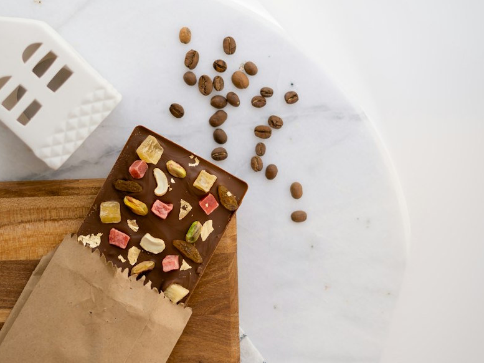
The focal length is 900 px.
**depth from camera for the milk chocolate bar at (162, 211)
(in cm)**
53.9 cm

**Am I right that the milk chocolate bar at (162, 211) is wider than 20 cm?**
No

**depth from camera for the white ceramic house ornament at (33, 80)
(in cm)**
54.5 cm

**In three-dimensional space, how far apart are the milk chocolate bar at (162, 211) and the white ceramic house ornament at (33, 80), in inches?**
4.4 in

